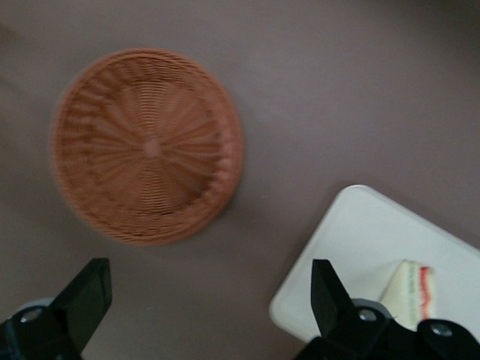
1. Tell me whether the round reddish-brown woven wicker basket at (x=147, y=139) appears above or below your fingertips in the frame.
above
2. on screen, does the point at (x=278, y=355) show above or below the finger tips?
below
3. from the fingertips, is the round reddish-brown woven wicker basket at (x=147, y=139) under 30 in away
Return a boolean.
true
